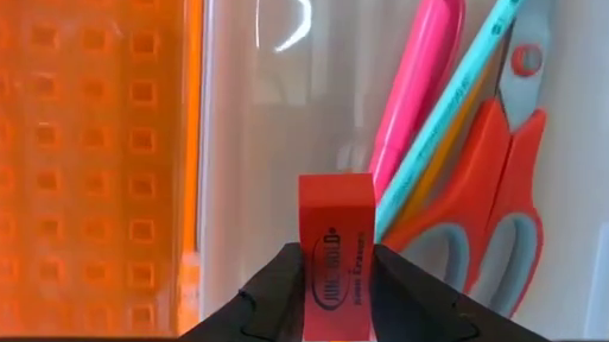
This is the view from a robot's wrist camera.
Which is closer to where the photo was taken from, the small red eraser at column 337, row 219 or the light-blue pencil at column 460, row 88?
The small red eraser.

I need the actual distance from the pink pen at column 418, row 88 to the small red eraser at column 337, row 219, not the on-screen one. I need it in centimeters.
6 centimeters.

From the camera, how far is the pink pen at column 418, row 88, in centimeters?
13 centimeters.

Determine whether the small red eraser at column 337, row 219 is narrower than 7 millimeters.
No.

